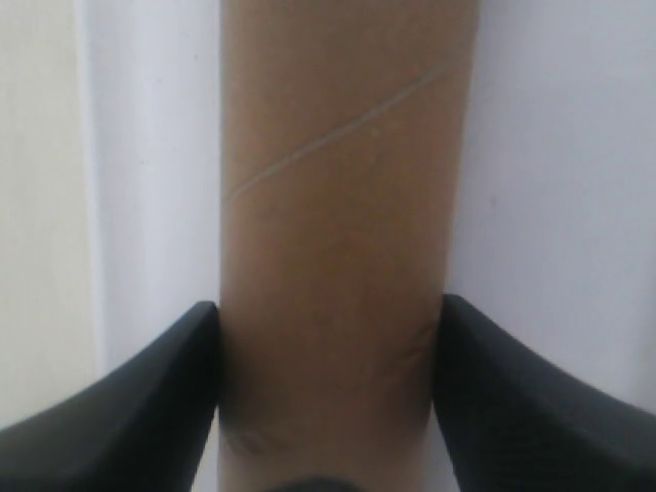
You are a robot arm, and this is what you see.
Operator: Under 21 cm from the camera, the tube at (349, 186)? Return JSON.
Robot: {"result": true}
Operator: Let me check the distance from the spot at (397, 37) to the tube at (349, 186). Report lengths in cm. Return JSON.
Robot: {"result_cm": 2.7}
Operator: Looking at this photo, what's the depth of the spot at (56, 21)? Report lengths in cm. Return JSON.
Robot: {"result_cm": 18.5}
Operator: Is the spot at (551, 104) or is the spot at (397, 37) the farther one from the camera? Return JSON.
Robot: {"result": "spot at (551, 104)"}
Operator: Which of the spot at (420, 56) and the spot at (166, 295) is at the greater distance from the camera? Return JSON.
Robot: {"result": "spot at (166, 295)"}
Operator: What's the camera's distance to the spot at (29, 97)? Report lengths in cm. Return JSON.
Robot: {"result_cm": 20.2}
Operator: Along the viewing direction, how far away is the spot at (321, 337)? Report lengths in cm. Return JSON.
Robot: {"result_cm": 10.0}
